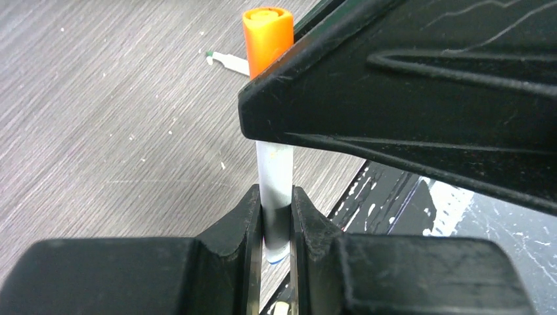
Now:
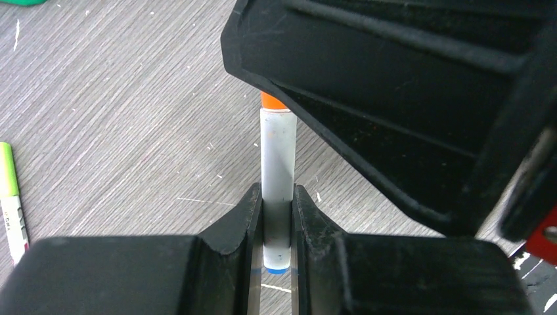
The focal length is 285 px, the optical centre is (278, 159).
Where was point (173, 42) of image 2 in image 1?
[86, 54]
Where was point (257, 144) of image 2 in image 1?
[171, 132]
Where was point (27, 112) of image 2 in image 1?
out of view
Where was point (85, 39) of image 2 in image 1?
out of view
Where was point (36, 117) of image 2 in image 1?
out of view
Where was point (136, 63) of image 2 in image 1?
[52, 73]
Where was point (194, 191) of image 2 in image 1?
[121, 174]
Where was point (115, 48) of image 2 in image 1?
[26, 59]
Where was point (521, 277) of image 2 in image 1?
[356, 198]
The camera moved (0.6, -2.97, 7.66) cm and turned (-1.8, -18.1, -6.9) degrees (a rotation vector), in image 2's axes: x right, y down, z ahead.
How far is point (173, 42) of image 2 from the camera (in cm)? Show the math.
In image 1: (86, 54)
Lens distortion: small
With the camera's turn undone = (86, 54) rotated by (1.8, 18.1, 6.9) degrees = (207, 44)
Parallax in x = 207 - 173 = 34 px
Pixels from centre = 207 - 278 = -71 px
Depth = (focal length * move right - pixels from centre * move ahead) / parallax = (285 * 0.6 - (-71) * 7.66) / 34 = (171 - (-543.86)) / 34 = 714.86 / 34 = 21.0 cm
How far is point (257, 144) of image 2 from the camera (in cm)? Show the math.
In image 1: (171, 132)
Lens distortion: small
With the camera's turn undone = (171, 132) rotated by (1.8, 18.1, 6.9) degrees = (269, 118)
Parallax in y = 118 - 144 = -26 px
Pixels from centre = 118 - 159 = -41 px
Depth = (focal length * move down - pixels from centre * move ahead) / parallax = (285 * (-2.97) - (-41) * 7.66) / (-26) = (-846.45 - (-314.06)) / (-26) = -532.39 / (-26) = 20.5 cm
